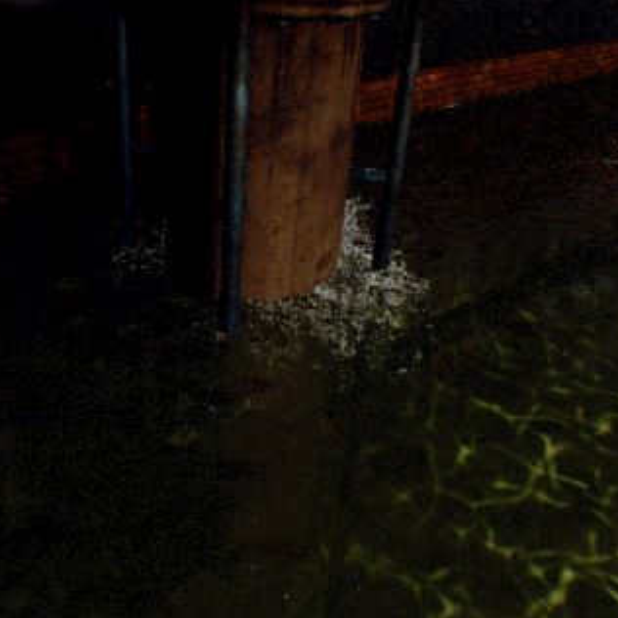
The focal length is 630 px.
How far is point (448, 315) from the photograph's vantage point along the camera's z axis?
29.3 ft

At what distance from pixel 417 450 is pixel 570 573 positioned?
1789 millimetres

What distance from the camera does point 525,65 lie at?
745cm

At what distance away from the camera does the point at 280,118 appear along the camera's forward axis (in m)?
2.78

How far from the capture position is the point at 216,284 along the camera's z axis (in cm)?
331

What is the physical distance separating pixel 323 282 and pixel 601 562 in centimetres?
543

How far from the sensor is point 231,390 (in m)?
3.29

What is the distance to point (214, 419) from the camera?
3.83 m

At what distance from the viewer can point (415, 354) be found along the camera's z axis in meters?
8.54

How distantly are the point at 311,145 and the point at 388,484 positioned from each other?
5114 mm

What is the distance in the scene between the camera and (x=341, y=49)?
108 inches

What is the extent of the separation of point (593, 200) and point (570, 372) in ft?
10.6

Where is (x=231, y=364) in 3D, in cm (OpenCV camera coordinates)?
(-39, 25, 320)

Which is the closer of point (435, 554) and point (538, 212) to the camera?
point (435, 554)

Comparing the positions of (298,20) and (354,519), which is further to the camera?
(354,519)

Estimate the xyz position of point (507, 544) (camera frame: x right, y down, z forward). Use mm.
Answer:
(1985, 2296, 7146)

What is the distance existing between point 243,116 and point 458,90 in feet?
16.5

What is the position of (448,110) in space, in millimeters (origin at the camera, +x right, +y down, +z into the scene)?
(1539, -2204, 6732)

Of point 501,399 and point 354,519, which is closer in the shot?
point 354,519

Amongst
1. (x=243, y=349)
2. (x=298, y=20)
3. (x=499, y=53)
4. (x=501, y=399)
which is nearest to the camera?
(x=298, y=20)

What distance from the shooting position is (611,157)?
1038 centimetres

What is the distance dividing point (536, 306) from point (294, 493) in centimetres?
672

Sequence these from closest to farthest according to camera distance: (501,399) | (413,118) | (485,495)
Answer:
1. (413,118)
2. (485,495)
3. (501,399)
